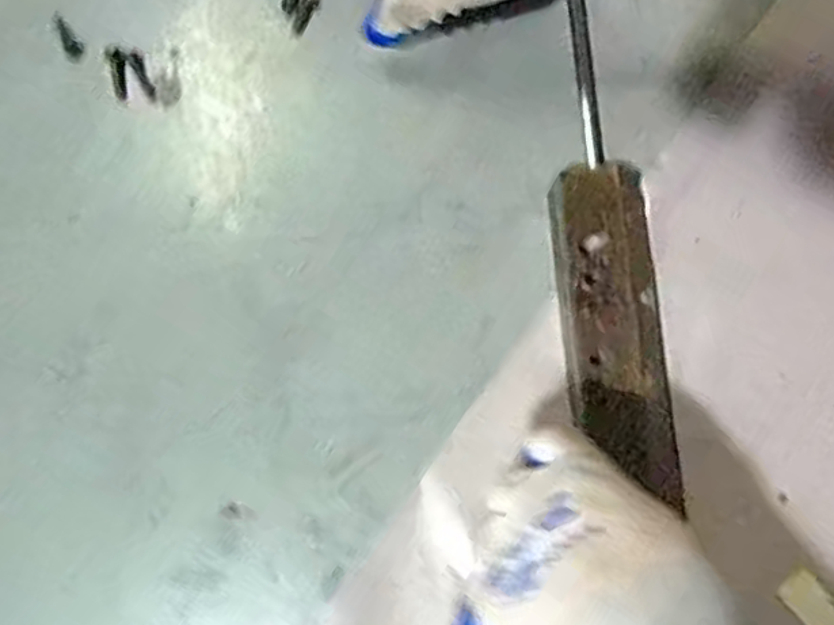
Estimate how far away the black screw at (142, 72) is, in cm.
50.4
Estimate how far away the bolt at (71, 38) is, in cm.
51.0
